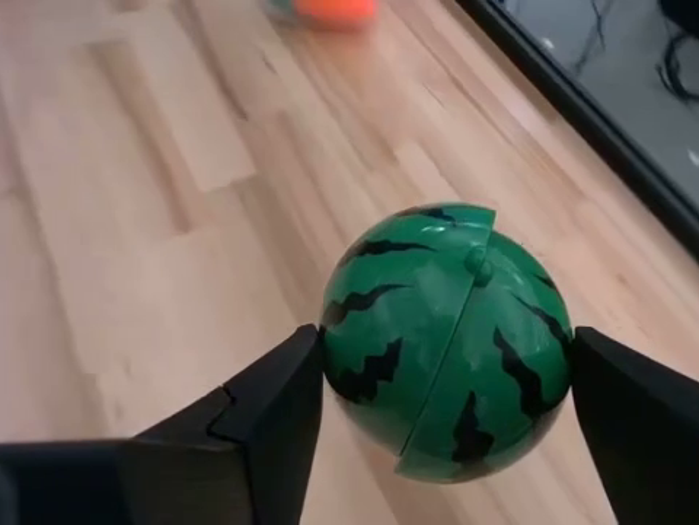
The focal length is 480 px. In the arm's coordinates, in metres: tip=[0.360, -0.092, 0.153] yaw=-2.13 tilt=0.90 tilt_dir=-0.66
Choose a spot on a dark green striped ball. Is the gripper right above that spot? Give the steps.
Dark green striped ball: pixel (446, 339)
Going straight down, the gripper lands at: (458, 347)
Offset right in the picture ≈ -0.006 m
Offset up in the picture ≈ -0.006 m
Picture right, in the arm's axes = (cos(yaw), sin(yaw)) = (cos(-2.13), sin(-2.13)) = (-0.531, -0.848)
Picture up, in the arm's axes = (-sin(yaw), cos(yaw)) = (0.848, -0.531)
Move = offset right × picture right + offset up × picture up = -0.006 × (-0.531, -0.848) + (-0.006) × (0.848, -0.531) = (-0.002, 0.008) m
New position = tip + move = (0.360, -0.092) + (-0.002, 0.008) = (0.358, -0.084) m
Length of the move = √((-0.002)² + 0.008²) = 0.008 m
Lined up (within 0.02 m)? 0.008 < 0.02, so yes
